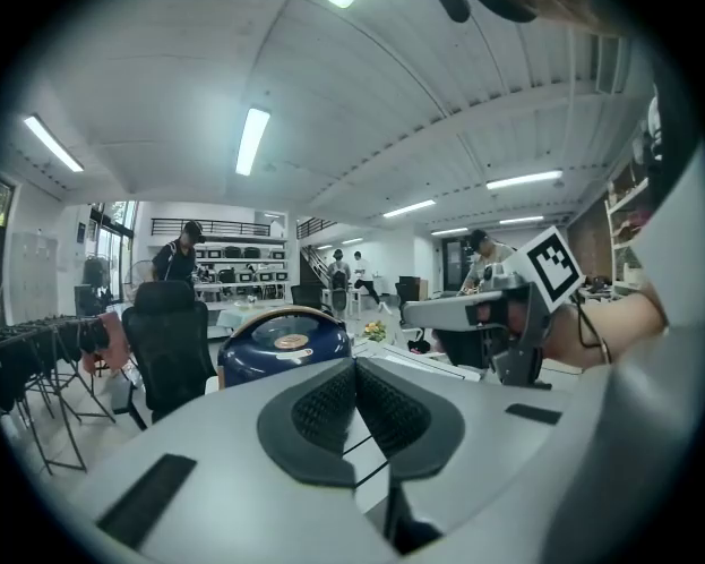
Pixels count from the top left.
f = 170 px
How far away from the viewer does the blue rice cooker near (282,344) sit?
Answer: 0.9 ft
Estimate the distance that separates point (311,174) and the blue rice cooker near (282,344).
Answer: 10.2 ft
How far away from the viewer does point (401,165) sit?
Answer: 7.8 ft
